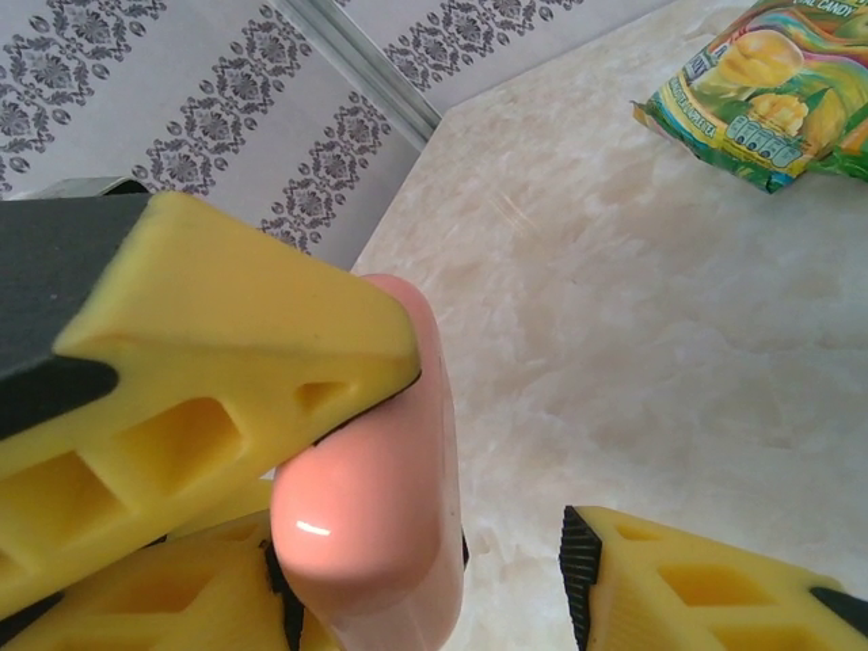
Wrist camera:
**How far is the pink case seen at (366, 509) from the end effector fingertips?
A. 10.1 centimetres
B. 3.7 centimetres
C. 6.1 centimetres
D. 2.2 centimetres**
B

